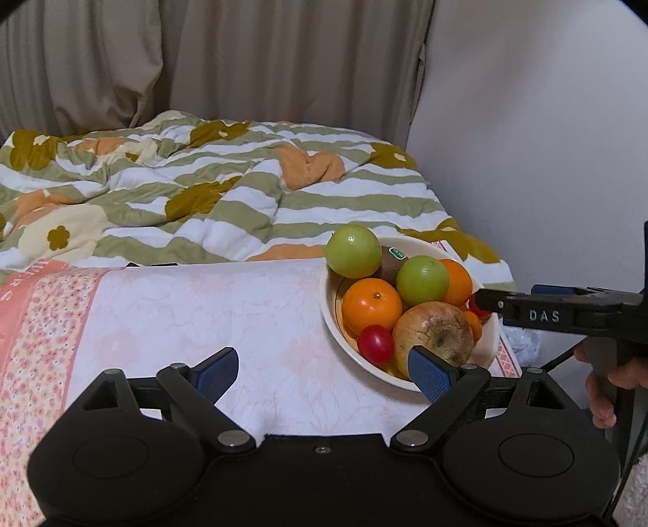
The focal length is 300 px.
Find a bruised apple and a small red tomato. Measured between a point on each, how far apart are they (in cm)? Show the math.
Bruised apple: pixel (437, 326), depth ≈ 22.9 cm
Small red tomato: pixel (376, 346), depth ≈ 24.3 cm
Gap in the image plane ≈ 5.0 cm
Depth gap = 24.3 - 22.9 = 1.4 cm
Distance = sqrt(gap in the image plane^2 + depth gap^2) = sqrt(5.0^2 + 1.4^2) = 5.2 cm
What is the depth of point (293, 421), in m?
0.232
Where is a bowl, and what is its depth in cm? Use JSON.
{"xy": [334, 286], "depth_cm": 30.7}
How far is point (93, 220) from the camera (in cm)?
57.0
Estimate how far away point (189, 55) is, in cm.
88.5
